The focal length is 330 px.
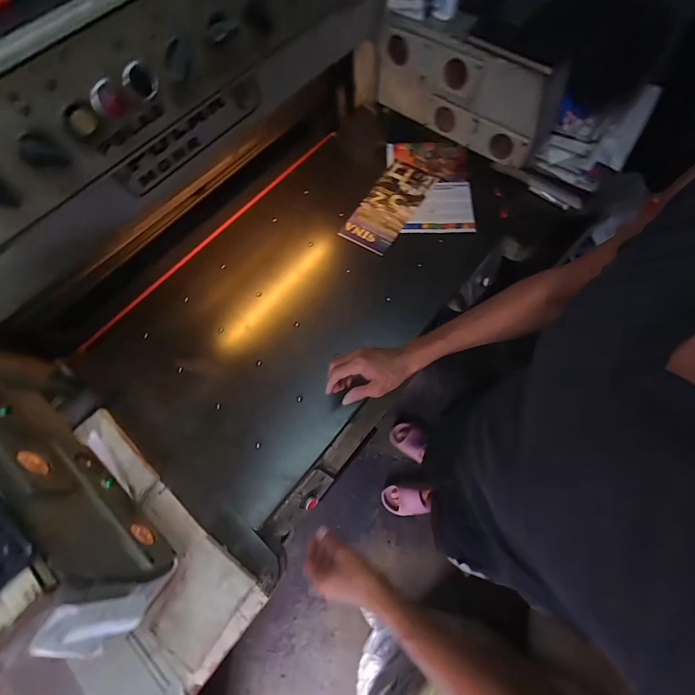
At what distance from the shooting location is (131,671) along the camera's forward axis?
0.507 metres

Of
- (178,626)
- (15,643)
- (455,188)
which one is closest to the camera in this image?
(15,643)

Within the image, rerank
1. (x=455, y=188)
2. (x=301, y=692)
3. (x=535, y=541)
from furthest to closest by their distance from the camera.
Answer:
(x=301, y=692), (x=455, y=188), (x=535, y=541)

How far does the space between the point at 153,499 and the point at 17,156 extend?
545 millimetres

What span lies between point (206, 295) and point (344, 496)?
101.5 cm

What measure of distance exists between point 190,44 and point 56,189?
8.88 inches

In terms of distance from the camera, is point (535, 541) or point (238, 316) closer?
point (535, 541)

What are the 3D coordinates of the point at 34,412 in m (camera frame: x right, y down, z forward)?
(-0.482, 0.100, 0.502)

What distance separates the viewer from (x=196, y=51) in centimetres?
38.4

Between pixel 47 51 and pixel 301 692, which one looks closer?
pixel 47 51

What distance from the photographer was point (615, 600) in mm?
190

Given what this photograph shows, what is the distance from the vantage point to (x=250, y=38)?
0.446 metres

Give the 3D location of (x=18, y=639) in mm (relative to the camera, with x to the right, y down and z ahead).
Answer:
(-312, 277, 310)

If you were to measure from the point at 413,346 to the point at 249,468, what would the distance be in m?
0.379

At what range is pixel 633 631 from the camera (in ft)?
0.583

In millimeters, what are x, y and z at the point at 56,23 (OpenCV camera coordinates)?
(-263, -293, 295)

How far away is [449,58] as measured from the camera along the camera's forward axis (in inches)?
24.35

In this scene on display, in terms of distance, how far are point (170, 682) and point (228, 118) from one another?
911 millimetres

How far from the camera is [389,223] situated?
79.6 cm

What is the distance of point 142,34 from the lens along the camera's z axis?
0.327 m

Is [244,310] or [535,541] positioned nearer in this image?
[535,541]

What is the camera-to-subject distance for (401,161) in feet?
2.877

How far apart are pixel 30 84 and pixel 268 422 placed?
532mm
